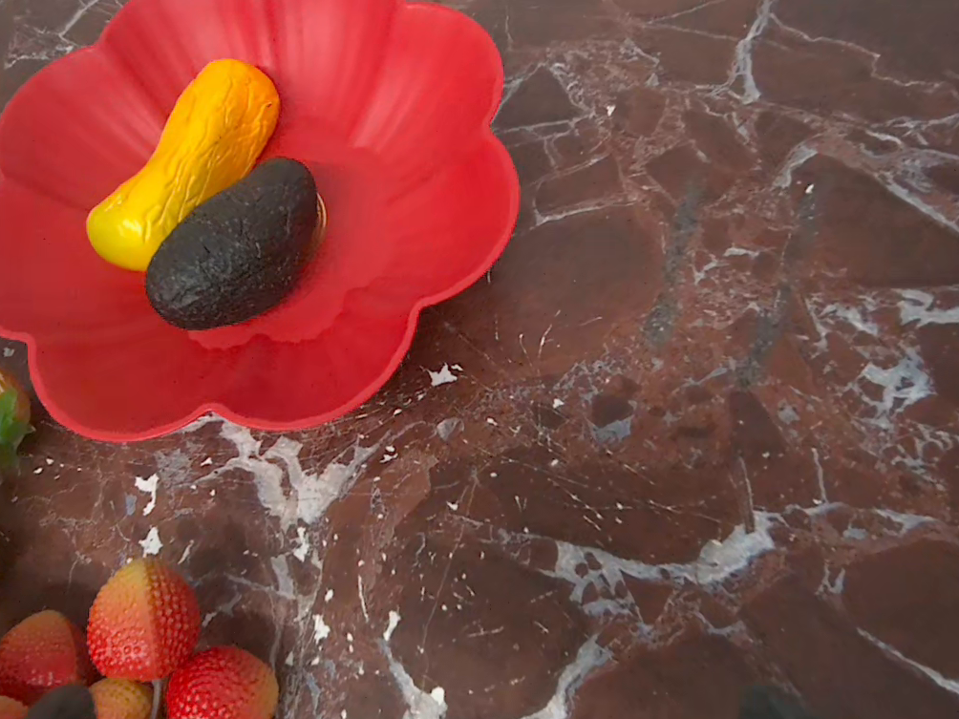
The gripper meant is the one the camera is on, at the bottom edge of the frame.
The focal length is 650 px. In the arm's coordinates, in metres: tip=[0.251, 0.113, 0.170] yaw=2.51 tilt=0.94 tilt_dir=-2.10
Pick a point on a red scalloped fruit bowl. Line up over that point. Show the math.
Red scalloped fruit bowl: pixel (388, 66)
Going straight down, the gripper lands at: (463, 702)
Offset right in the picture ≈ -0.025 m
Offset up in the picture ≈ 0.274 m
Picture right, in the arm's axes = (cos(yaw), sin(yaw)) = (cos(2.51), sin(2.51)) = (-0.807, 0.590)
Picture up, in the arm's axes = (-sin(yaw), cos(yaw)) = (-0.590, -0.807)
Move = offset right · picture right + offset up · picture up = -0.025 · (-0.807, 0.590) + 0.274 · (-0.590, -0.807) = (-0.141, -0.236) m
New position = tip + move = (0.251, 0.113) + (-0.141, -0.236) = (0.110, -0.123) m
Distance to move = √((-0.141)² + (-0.236)²) = 0.275 m
Already lined up (within 0.02 m)? 0.275 ≥ 0.02, so no
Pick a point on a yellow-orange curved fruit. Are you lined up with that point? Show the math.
Yellow-orange curved fruit: pixel (190, 161)
Going straight down, the gripper lands at: (463, 702)
Offset right in the picture ≈ -0.118 m
Offset up in the picture ≈ 0.215 m
Picture right, in the arm's axes = (cos(yaw), sin(yaw)) = (cos(2.51), sin(2.51)) = (-0.807, 0.590)
Picture up, in the arm's axes = (-sin(yaw), cos(yaw)) = (-0.590, -0.807)
Move = offset right · picture right + offset up · picture up = -0.118 · (-0.807, 0.590) + 0.215 · (-0.590, -0.807) = (-0.032, -0.243) m
New position = tip + move = (0.251, 0.113) + (-0.032, -0.243) = (0.219, -0.130) m
Distance to move = √((-0.032)² + (-0.243)²) = 0.245 m
Lined up (within 0.02 m)? 0.245 ≥ 0.02, so no
